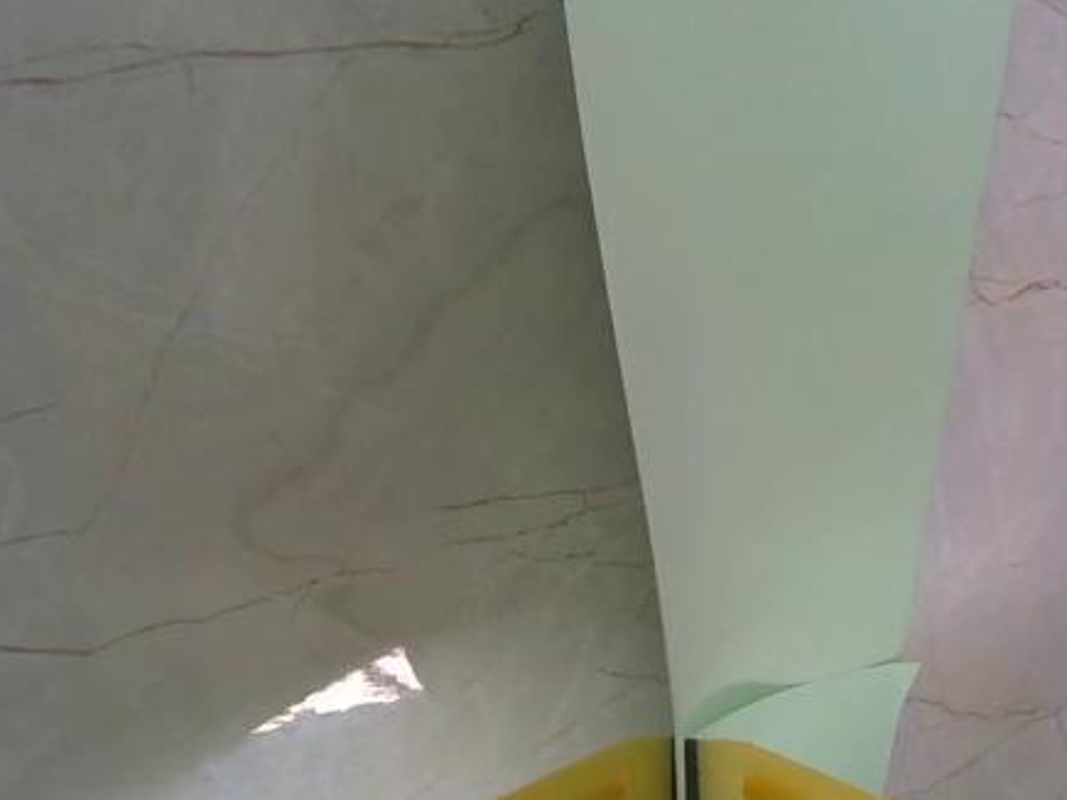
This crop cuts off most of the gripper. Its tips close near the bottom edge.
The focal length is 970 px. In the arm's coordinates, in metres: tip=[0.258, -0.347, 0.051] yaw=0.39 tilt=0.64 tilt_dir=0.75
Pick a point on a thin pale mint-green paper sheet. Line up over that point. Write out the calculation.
Thin pale mint-green paper sheet: at (788, 11)
Where the gripper would land: (538, 667)
Offset right in the image ≈ 0.036 m
Offset up in the image ≈ 0.078 m
Image right, in the arm's axes = (cos(yaw), sin(yaw)) = (cos(0.39), sin(0.39)) = (0.925, 0.380)
Image up, in the arm's axes = (-sin(yaw), cos(yaw)) = (-0.380, 0.925)
Move = offset right × image right + offset up × image up = 0.036 × (0.925, 0.380) + 0.078 × (-0.380, 0.925) = (0.004, 0.086) m
New position = tip + move = (0.258, -0.347) + (0.004, 0.086) = (0.262, -0.261) m
Length of the move = √(0.004² + 0.086²) = 0.086 m
Already lined up (within 0.02 m)? 0.086 ≥ 0.02, so no
